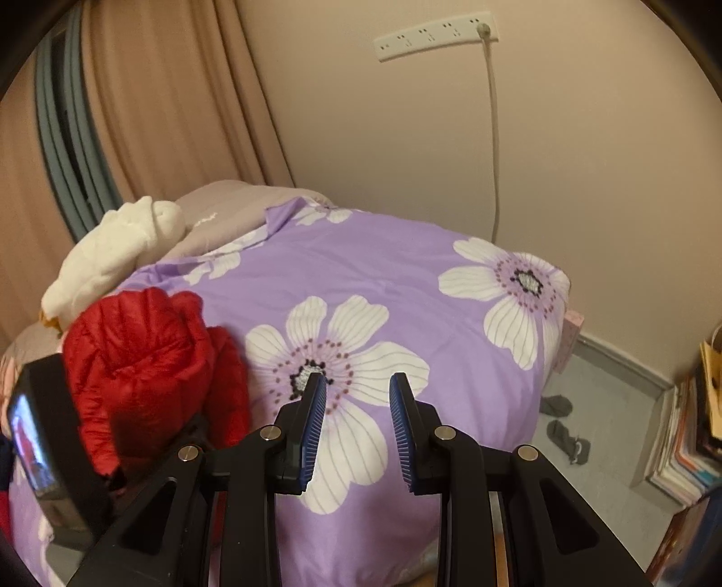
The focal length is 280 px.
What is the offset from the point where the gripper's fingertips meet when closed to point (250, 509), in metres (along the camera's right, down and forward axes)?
(-0.027, 0.010, -0.079)

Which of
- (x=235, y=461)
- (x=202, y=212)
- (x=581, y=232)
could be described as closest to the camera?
(x=235, y=461)

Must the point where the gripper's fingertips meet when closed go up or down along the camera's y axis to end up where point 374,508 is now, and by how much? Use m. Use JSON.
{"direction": "down", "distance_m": 0.110}

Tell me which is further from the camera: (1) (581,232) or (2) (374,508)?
(1) (581,232)

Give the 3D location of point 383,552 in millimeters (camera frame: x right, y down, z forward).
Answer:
(17, 177, 149)

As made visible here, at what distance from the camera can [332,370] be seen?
286 mm

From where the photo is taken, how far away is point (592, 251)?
1.648 ft

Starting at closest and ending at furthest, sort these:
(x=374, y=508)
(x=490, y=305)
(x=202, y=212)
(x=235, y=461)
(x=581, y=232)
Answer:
(x=235, y=461) < (x=374, y=508) < (x=490, y=305) < (x=581, y=232) < (x=202, y=212)

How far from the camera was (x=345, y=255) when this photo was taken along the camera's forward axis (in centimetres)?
44.3

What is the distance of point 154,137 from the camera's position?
86.5cm

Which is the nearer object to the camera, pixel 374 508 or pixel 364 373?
pixel 374 508

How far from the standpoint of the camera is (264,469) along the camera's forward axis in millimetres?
64

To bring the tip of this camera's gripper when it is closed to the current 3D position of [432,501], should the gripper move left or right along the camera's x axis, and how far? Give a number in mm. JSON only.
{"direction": "right", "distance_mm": 54}

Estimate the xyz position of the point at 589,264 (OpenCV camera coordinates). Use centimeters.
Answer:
(58.1, -11.9, 52.8)

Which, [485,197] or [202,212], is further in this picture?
[202,212]

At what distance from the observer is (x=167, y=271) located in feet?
1.826

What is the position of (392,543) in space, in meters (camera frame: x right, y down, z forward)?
(0.024, 0.171, 0.154)

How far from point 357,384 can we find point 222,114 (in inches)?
59.19

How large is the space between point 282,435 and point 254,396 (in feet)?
0.729

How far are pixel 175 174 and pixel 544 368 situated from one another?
1.526 meters

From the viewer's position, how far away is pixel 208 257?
22.77 inches

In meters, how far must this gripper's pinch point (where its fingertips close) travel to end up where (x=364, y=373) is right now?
0.143

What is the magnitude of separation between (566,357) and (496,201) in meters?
0.506

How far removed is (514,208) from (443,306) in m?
0.520

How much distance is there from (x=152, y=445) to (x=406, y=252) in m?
0.386

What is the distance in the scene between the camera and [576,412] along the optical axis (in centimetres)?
57.7

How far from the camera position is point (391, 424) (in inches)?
8.76
